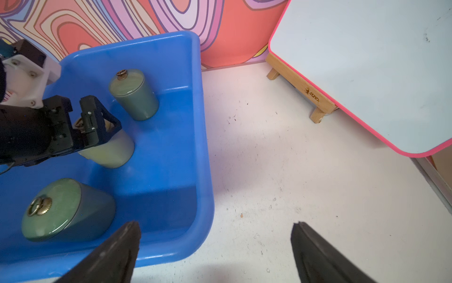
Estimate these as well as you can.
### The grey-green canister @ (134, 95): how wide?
7.7 cm

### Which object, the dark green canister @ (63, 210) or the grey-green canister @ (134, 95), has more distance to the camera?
the grey-green canister

